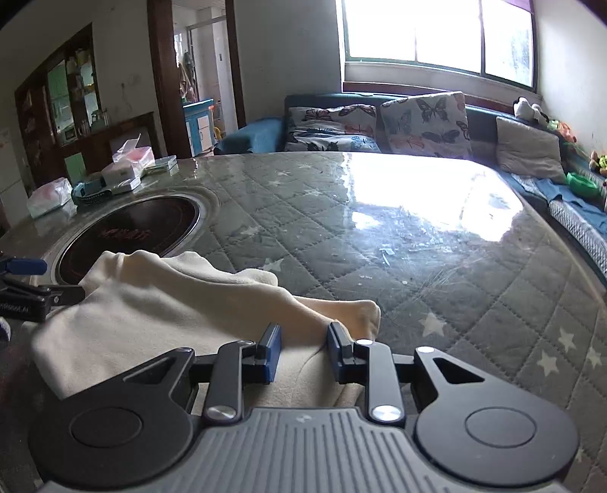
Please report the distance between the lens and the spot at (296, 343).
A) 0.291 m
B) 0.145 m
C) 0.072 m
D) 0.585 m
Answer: B)
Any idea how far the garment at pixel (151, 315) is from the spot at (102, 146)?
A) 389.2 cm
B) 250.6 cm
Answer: B)
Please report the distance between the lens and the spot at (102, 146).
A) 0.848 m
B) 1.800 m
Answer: B)
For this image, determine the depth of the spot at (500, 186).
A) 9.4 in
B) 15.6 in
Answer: B)
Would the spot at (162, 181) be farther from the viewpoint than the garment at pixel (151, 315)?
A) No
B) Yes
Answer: B)
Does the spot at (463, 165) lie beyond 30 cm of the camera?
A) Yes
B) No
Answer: A)
